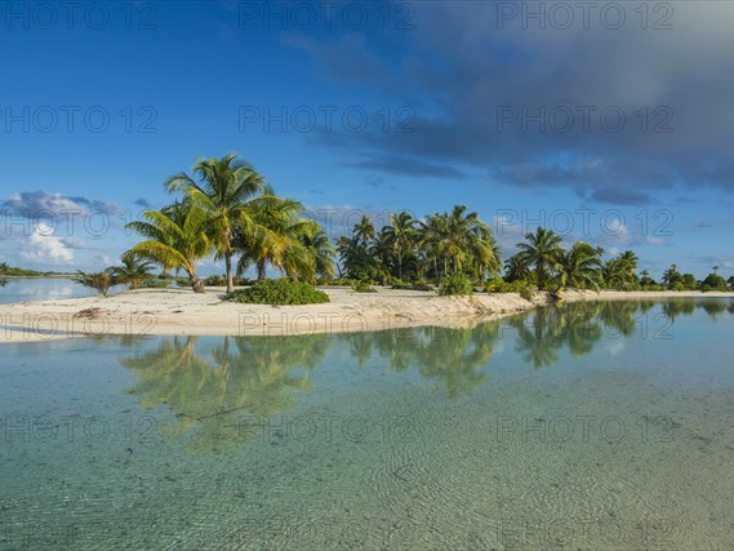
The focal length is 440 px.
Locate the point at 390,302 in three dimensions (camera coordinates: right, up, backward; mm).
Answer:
(1505, -1757, -28772)

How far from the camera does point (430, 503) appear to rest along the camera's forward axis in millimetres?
5316

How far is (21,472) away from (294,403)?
4.63m

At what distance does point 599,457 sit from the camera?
6781mm

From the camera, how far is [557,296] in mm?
55416

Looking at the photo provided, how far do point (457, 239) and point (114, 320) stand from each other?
34.6 meters

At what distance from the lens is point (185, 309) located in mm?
22569

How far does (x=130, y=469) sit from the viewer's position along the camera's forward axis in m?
6.01

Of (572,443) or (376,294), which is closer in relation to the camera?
(572,443)

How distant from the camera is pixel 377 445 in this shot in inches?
279

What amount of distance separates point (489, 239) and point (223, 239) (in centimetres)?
3585

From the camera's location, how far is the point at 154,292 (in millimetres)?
31310

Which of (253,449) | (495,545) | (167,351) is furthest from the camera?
(167,351)

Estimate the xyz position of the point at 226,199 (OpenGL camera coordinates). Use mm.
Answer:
(-9239, 4999, -29132)

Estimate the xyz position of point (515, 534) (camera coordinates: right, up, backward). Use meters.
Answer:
(1.58, -2.76, -4.73)

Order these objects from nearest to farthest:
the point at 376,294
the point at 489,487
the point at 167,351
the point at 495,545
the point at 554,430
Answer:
the point at 495,545
the point at 489,487
the point at 554,430
the point at 167,351
the point at 376,294

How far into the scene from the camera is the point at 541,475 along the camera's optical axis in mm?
6124

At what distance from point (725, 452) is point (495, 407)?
379 centimetres

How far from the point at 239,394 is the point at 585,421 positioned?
281 inches

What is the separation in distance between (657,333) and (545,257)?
103ft

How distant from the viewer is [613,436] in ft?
25.3

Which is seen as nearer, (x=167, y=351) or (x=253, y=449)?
(x=253, y=449)

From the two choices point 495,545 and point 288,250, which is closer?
point 495,545
